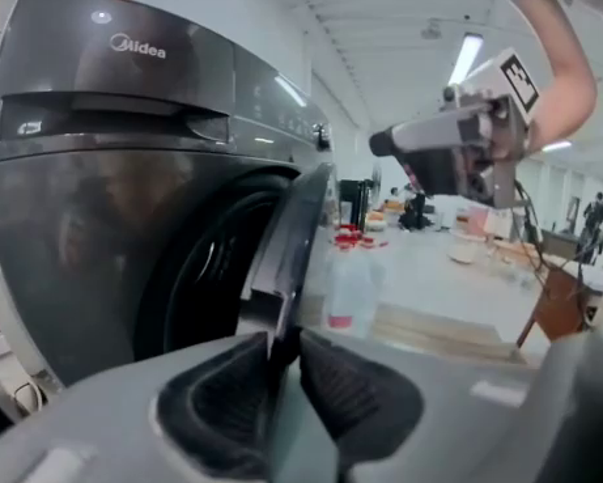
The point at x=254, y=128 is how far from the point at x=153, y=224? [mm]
148 millimeters.

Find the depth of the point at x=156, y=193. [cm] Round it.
13 centimeters.

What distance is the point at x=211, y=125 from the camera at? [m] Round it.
0.15 meters.

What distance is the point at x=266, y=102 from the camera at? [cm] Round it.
21 centimeters.

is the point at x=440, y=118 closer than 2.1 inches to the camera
No.

